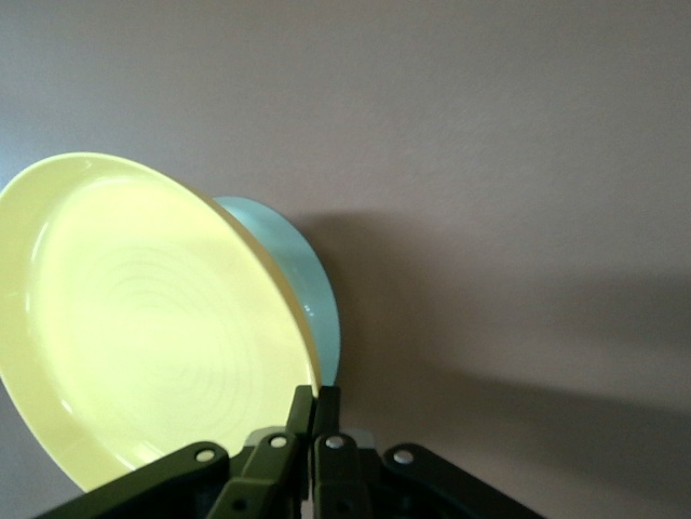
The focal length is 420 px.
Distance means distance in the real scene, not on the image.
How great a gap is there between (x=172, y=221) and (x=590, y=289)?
195 millimetres

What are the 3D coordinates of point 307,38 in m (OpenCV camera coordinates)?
(-0.025, -0.138, 0.257)

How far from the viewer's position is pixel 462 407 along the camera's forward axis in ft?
0.761

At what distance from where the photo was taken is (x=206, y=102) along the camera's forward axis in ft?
0.987

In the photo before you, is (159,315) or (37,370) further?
(37,370)

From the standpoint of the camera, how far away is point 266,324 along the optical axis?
0.181m

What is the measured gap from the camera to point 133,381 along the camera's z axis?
226 mm

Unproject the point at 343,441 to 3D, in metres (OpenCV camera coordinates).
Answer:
(-0.001, 0.051, 0.118)

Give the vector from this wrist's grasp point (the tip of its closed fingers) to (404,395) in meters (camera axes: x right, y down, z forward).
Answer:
(0.044, 0.020, 0.084)

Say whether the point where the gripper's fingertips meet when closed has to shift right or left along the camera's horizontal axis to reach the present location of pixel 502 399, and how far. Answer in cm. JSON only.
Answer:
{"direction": "right", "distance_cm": 9.3}

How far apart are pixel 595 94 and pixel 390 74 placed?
10.4 centimetres

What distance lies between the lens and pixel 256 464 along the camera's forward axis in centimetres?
10.9

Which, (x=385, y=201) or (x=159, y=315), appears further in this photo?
(x=385, y=201)

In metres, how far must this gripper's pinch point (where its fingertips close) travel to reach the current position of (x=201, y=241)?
0.088

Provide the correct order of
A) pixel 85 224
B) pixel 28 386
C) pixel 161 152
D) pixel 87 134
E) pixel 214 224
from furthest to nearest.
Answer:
pixel 87 134
pixel 161 152
pixel 28 386
pixel 85 224
pixel 214 224

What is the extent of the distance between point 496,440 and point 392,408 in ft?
0.199

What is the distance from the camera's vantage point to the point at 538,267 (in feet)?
0.678

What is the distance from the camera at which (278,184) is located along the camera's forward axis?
27.7 centimetres

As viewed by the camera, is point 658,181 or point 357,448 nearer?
point 357,448

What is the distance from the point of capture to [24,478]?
48.5cm

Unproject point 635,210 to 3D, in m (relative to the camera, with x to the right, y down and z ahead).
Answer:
(0.128, -0.023, 0.185)

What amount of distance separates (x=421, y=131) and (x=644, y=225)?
0.379ft

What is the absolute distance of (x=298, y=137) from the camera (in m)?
0.266

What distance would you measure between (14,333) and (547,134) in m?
0.300

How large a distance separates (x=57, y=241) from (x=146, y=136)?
0.497 ft

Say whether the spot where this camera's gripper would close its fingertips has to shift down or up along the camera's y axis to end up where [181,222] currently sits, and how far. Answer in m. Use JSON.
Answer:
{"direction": "up", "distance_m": 0.077}

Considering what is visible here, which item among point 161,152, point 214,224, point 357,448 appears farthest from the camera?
point 161,152
